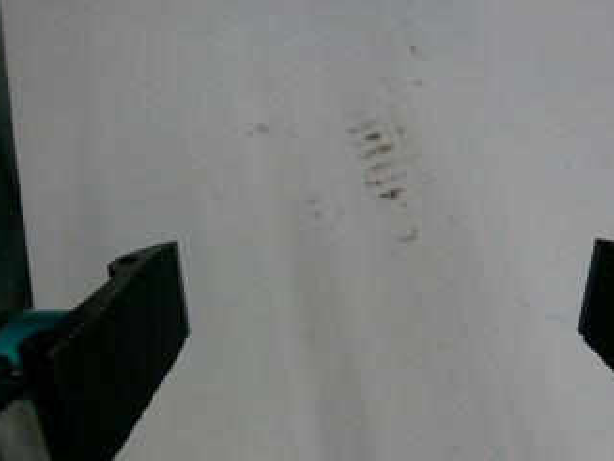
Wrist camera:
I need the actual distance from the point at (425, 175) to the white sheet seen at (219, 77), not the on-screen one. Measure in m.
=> Straight line: 0.165 m.
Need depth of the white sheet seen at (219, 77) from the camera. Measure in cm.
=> Its depth is about 30.8 cm.
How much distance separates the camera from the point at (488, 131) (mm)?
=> Close to 304 mm.
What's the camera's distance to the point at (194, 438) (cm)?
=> Estimated at 24.6 cm.
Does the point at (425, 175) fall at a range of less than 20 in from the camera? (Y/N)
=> Y
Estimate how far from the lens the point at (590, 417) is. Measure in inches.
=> Approximately 10.0 in.
